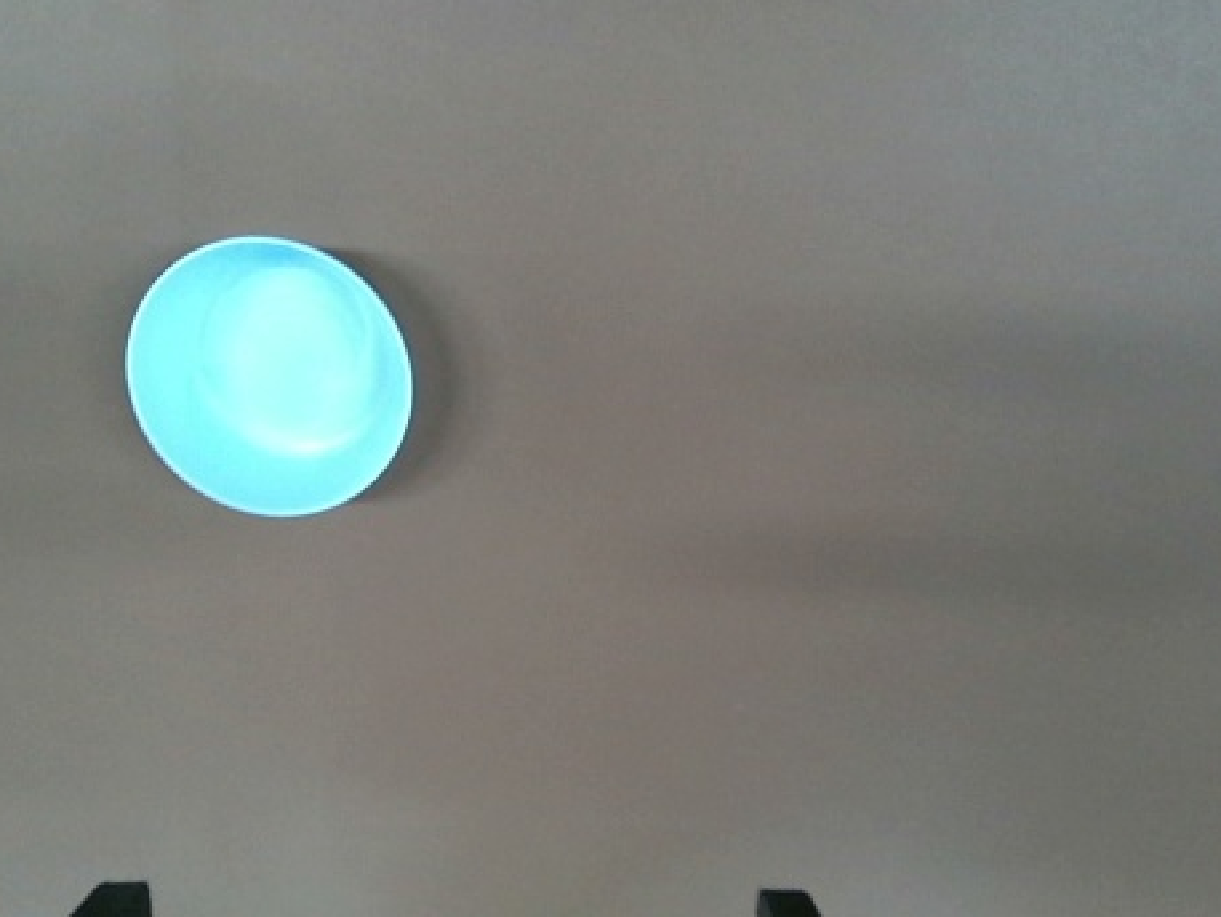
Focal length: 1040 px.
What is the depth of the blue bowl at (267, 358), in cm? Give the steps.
Real span ≈ 11.9 cm
Edges: (126, 377), (409, 377)
Apparent span = 409 - 126 = 283 px
Distance = focal length × real span / apparent span = 1040 × 11.9 / 283 = 43.7 cm
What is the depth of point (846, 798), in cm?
56.1
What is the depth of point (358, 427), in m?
0.479
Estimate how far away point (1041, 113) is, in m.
0.425
